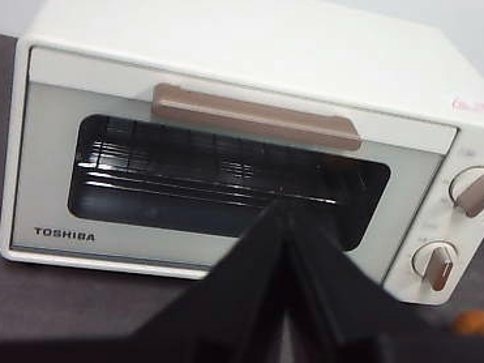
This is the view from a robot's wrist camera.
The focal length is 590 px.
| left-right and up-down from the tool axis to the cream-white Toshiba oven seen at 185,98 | left: 6 centimeters, down: 5 centimeters |
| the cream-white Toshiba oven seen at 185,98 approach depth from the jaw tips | 24 centimeters |
